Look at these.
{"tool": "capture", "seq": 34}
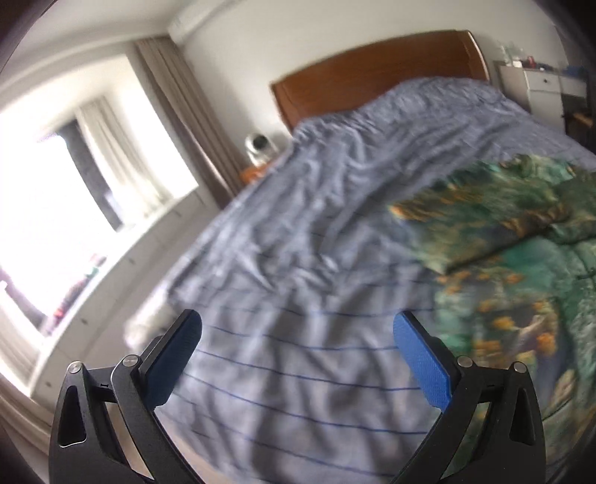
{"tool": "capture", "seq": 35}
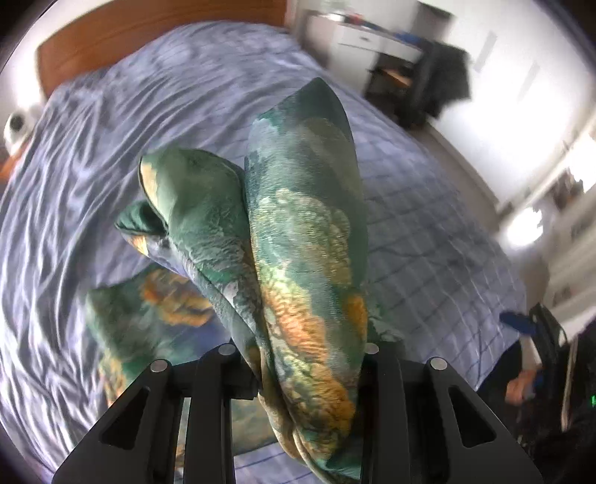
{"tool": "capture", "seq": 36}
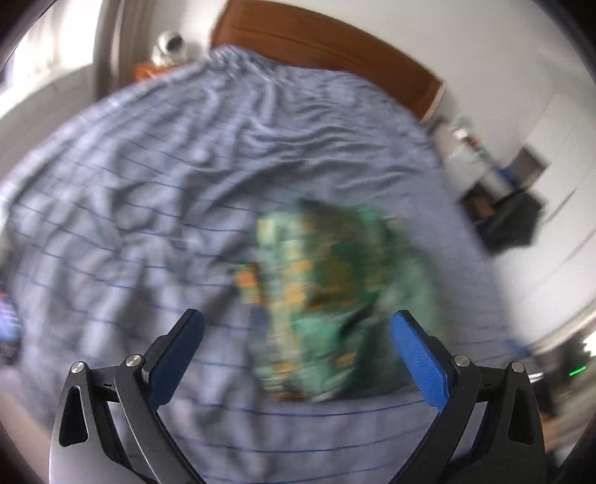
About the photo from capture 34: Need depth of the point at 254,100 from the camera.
1800 mm
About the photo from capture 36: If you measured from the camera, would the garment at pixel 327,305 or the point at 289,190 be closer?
The garment at pixel 327,305
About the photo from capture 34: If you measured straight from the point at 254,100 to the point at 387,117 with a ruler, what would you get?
1271 mm
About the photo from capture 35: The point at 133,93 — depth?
573 mm
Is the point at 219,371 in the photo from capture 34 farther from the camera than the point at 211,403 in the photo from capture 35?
Yep
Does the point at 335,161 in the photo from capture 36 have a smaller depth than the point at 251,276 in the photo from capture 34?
Nope
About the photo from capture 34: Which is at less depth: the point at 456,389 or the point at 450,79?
The point at 456,389
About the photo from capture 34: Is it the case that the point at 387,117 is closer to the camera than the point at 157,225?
Yep
